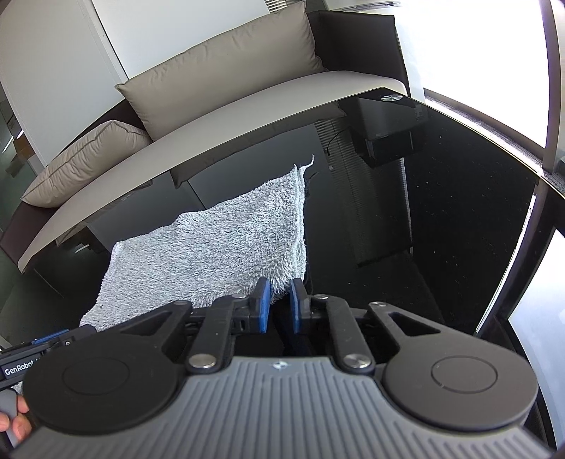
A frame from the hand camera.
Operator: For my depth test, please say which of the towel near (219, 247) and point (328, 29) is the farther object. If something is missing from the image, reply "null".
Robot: point (328, 29)
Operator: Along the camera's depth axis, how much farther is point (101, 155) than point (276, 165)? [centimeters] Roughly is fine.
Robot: 70
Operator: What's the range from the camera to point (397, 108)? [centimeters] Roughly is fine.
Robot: 34
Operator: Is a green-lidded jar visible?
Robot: no
